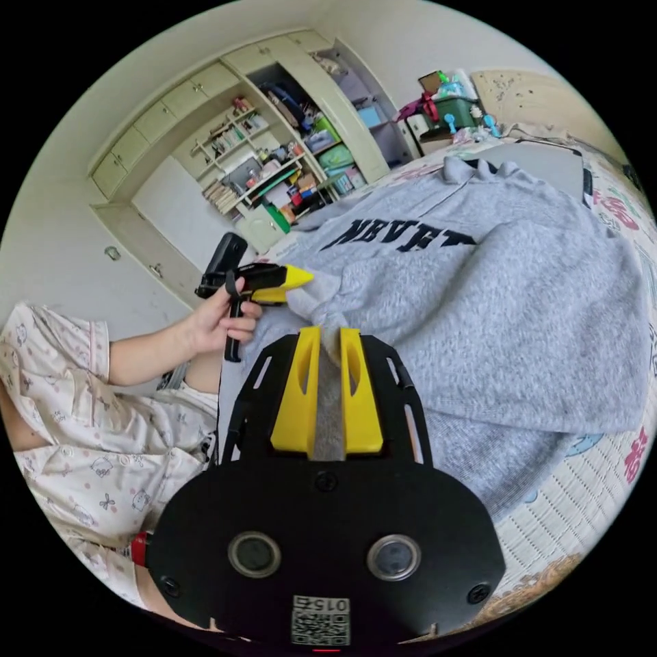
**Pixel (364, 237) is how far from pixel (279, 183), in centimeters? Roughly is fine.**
Roughly 235cm in a straight line.

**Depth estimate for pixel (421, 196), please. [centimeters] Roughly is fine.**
Approximately 32cm.

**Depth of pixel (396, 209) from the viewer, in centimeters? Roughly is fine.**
The depth is 33cm.

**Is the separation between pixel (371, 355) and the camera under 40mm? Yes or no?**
no

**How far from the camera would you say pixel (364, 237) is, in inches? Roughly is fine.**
Looks like 13in.

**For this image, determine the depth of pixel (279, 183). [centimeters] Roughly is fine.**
It's 189cm away.

